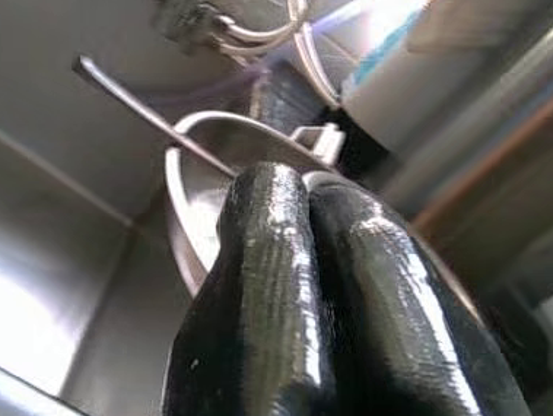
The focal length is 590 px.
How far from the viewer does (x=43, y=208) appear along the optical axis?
572 mm

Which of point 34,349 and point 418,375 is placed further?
point 34,349

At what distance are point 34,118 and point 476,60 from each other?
0.42m

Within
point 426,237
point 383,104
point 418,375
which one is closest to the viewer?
point 418,375

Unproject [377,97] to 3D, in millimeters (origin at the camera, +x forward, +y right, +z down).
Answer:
(488, 82, -92)

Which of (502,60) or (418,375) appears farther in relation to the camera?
(502,60)

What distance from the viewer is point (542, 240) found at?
400 mm

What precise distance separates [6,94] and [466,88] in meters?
0.43

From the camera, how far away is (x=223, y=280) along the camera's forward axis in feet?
0.21

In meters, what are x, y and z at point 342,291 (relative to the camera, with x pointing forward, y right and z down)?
(0.069, 0.007, 0.010)

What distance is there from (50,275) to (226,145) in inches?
12.13

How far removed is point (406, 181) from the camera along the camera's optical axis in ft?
1.36

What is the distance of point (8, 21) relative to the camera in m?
0.53

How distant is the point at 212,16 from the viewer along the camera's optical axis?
16.57 inches

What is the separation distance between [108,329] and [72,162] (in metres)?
0.24

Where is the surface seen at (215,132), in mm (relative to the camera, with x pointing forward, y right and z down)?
(281, -30, -37)

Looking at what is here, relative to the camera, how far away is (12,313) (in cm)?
47.3

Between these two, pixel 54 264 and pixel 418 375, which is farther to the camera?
pixel 54 264

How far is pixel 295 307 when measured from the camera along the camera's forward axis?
0.06 m

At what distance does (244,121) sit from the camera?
0.31 meters

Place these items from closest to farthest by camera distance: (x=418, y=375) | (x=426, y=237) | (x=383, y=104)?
(x=418, y=375), (x=426, y=237), (x=383, y=104)

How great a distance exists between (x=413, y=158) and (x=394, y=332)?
370 mm
